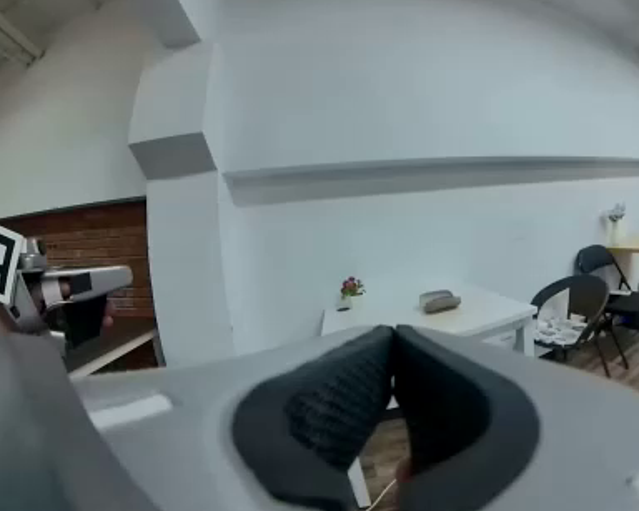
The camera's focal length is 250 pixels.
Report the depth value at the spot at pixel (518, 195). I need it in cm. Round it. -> 126 cm
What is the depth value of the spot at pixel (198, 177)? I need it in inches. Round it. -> 46 in
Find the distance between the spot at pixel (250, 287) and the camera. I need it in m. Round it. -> 1.41 m
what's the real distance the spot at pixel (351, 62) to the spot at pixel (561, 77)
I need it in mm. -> 1680 mm
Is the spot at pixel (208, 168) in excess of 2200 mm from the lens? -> nope
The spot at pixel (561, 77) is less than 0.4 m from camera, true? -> nope
